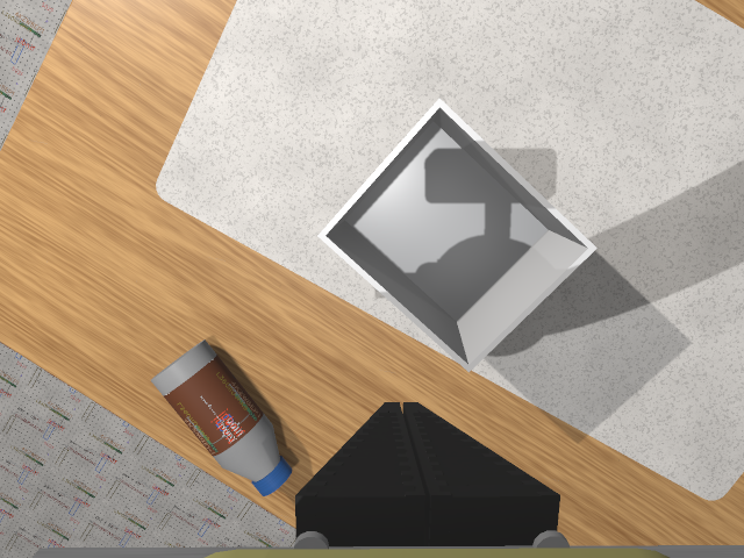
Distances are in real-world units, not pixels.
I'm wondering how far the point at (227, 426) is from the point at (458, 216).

~229 millimetres

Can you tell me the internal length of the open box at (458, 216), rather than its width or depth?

~114 millimetres

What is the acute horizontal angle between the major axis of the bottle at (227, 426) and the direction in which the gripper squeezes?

~53°

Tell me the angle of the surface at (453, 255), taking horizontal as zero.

~0°

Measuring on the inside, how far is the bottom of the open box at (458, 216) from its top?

~92 millimetres

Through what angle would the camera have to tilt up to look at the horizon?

~78°

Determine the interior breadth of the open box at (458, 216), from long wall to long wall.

~95 millimetres

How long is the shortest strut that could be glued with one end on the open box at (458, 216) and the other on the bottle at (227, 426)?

~137 millimetres

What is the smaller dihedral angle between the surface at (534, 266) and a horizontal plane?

~90°

